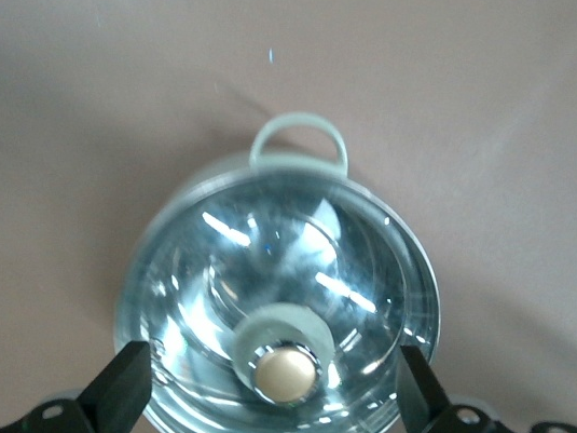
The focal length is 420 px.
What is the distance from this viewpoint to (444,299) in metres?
0.466

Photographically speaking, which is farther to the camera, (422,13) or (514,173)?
(514,173)

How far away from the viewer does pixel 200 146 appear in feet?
1.345

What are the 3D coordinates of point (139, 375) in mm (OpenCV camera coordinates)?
(-50, 53, 142)

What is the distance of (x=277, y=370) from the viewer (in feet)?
0.819

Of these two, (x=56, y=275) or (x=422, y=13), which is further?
(x=56, y=275)

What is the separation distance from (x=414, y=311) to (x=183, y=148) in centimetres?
25.9

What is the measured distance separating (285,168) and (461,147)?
0.765 feet

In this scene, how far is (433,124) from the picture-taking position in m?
0.421

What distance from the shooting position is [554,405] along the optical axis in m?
0.505

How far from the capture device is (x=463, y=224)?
1.469 feet

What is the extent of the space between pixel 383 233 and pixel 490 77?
0.763 ft

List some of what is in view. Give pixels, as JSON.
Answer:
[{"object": "glass lid", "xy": [276, 300]}]

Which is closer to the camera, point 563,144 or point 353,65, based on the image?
point 353,65

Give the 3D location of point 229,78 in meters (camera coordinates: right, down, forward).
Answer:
(-0.056, -0.132, 0.397)

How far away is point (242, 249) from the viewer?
412 millimetres

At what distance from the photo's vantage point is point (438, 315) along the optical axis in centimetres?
30.7

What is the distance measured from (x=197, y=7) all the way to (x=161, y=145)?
0.132 m
